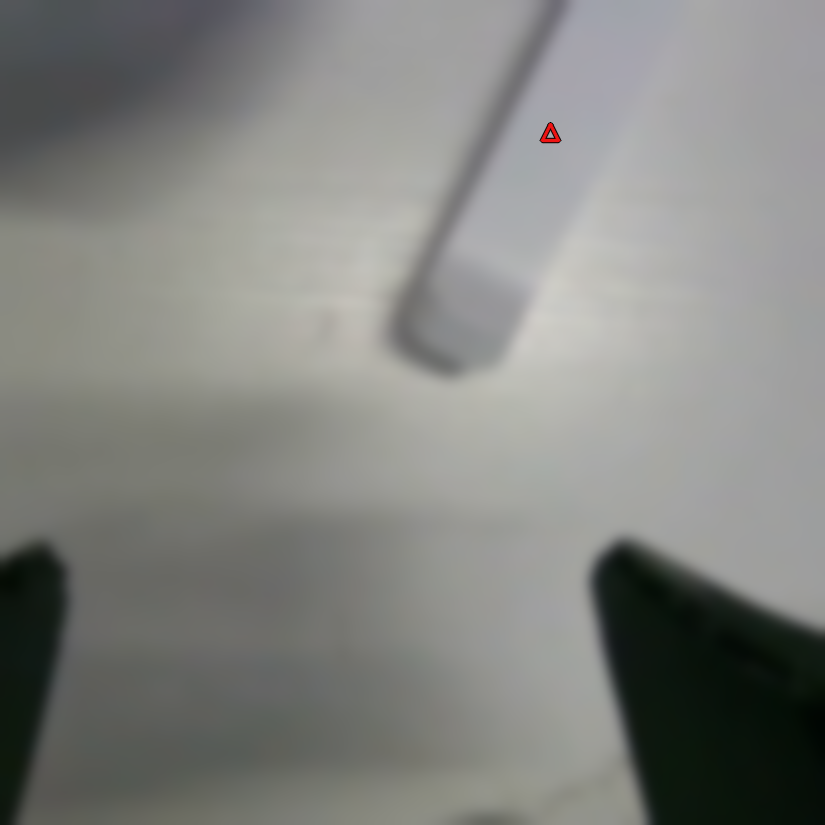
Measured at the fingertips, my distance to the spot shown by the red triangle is 0.146 m.
